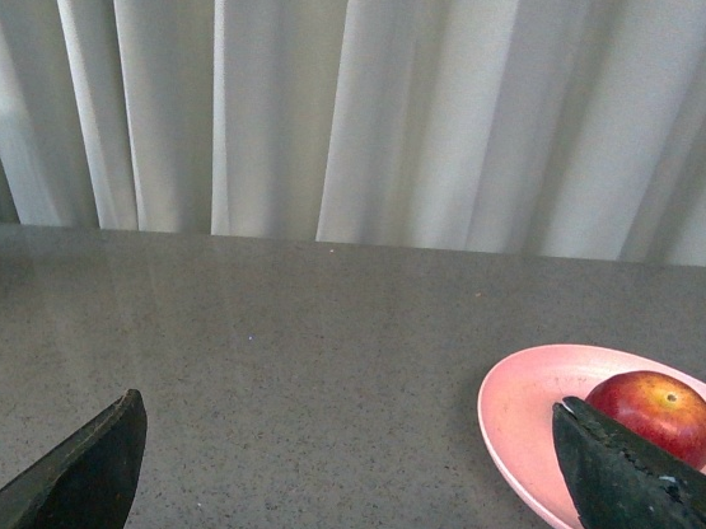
Q1. Looking at this photo, what's the depth of the apple?
A1. Roughly 34.3cm

Q2. Lateral shift needed to align the end effector with the apple?
A2. Right 23.4cm

